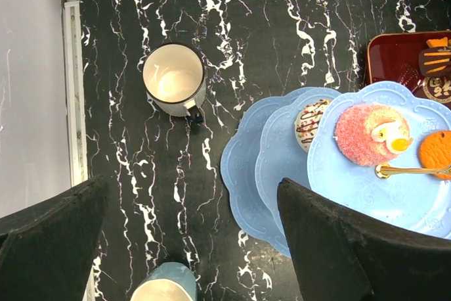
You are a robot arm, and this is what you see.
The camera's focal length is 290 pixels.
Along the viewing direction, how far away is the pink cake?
22.6 cm
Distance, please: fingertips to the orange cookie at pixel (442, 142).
24.3 cm
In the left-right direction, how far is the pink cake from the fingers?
14.4 cm to the right
